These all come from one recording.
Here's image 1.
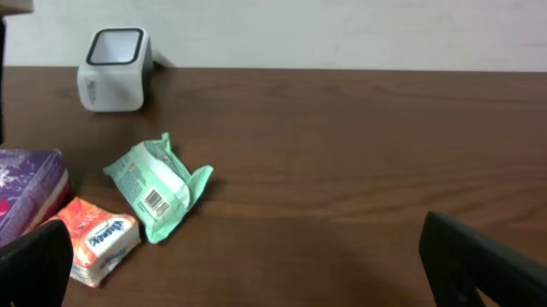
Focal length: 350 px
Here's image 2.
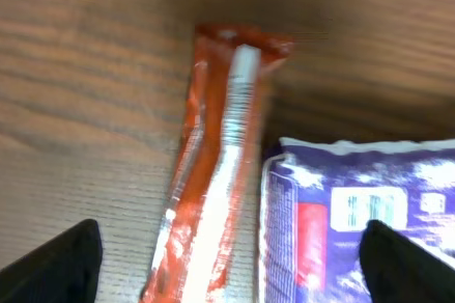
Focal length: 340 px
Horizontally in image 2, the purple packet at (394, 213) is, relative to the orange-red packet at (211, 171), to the right.
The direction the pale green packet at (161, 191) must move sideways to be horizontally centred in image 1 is right.
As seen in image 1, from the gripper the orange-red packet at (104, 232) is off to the left.
